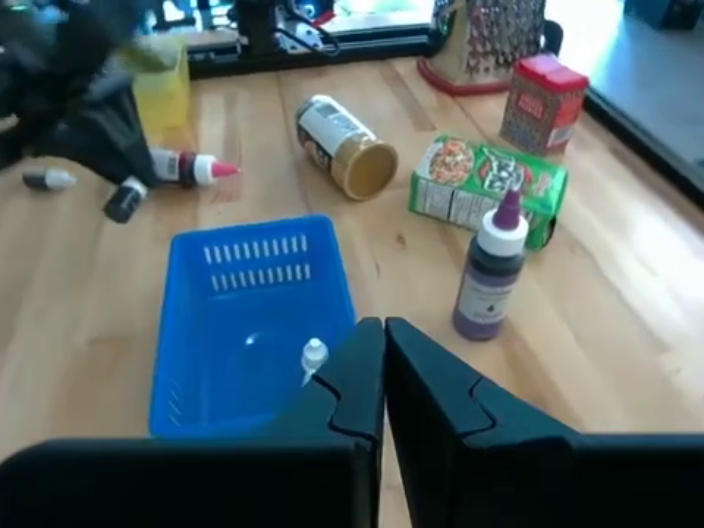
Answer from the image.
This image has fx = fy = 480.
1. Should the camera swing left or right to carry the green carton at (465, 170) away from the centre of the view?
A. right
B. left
B
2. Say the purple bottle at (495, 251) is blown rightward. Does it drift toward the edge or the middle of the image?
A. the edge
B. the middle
A
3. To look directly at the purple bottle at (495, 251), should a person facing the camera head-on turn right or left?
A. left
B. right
A
